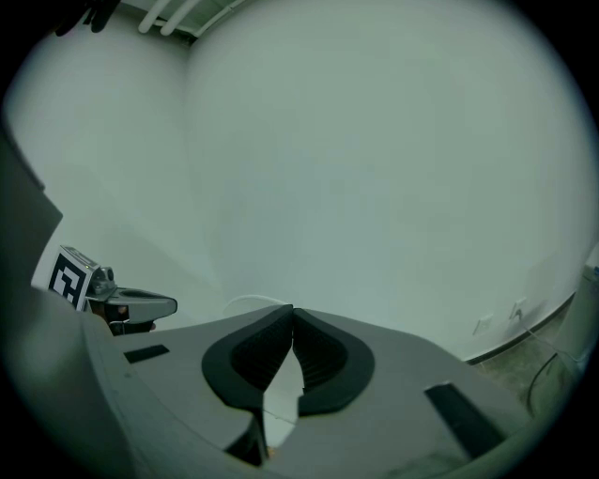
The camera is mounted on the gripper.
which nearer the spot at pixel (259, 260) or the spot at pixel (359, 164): spot at pixel (359, 164)
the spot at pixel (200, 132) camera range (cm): 50.9
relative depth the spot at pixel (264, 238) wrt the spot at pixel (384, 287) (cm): 12.3
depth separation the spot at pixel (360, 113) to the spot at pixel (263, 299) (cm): 28.7
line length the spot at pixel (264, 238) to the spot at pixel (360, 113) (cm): 50.3
